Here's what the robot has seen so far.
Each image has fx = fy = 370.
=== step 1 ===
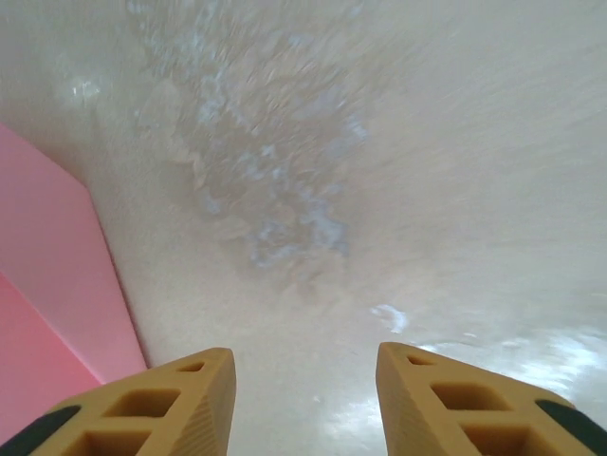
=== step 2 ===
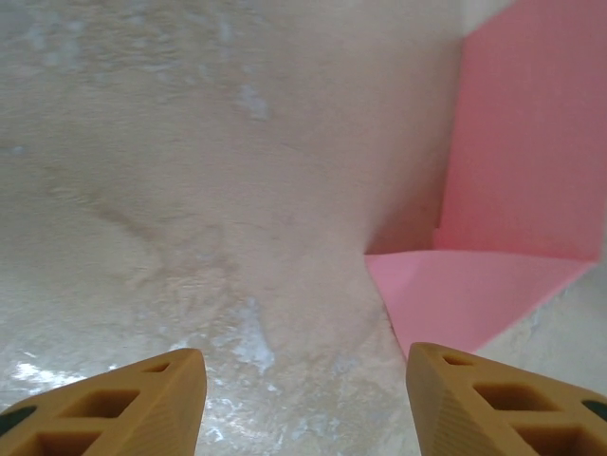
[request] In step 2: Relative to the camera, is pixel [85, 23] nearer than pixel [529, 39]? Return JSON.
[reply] {"estimate": true}
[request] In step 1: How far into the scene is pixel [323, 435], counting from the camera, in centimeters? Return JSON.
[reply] {"estimate_cm": 16.1}
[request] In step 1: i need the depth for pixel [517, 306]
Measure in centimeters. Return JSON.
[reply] {"estimate_cm": 14.3}
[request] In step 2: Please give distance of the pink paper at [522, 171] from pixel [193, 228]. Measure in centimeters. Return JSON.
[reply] {"estimate_cm": 13.4}
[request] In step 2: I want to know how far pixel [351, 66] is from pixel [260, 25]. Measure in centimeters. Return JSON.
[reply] {"estimate_cm": 4.4}
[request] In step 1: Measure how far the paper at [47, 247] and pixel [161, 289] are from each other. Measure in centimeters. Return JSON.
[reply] {"estimate_cm": 4.9}
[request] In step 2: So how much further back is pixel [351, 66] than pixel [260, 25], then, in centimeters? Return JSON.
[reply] {"estimate_cm": 2.2}
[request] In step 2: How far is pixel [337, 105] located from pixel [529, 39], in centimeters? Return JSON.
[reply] {"estimate_cm": 8.3}
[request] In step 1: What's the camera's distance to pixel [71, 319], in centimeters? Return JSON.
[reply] {"estimate_cm": 14.2}
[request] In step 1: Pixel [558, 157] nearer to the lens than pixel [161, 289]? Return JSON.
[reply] {"estimate": true}
